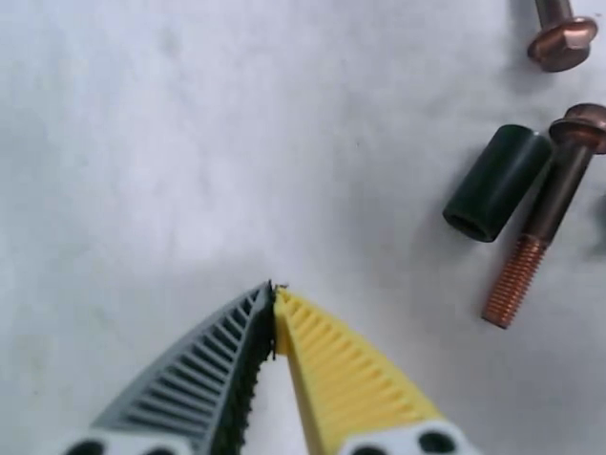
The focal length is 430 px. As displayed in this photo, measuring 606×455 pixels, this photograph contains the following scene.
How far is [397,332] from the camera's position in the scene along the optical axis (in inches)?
5.36

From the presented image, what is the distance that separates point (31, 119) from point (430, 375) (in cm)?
16.1

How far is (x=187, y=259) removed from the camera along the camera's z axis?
143mm

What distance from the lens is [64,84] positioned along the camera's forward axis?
155 millimetres

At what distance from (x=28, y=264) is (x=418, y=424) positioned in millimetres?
133

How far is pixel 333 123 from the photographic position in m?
0.148

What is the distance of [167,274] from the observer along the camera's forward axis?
0.468ft

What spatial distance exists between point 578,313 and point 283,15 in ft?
0.457

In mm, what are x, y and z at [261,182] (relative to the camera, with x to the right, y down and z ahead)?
(-14, -15, 146)

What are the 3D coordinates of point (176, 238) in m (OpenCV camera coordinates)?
(-0.042, 0.004, 0.144)

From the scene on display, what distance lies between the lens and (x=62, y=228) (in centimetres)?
14.7

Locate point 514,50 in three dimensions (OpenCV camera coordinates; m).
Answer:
(0.073, -0.061, 0.148)

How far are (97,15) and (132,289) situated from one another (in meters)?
0.101

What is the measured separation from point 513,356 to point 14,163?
17.8cm

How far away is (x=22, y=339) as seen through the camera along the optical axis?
0.142m

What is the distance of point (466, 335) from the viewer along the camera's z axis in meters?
0.135

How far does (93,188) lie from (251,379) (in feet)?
0.297

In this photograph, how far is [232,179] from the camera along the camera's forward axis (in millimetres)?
146
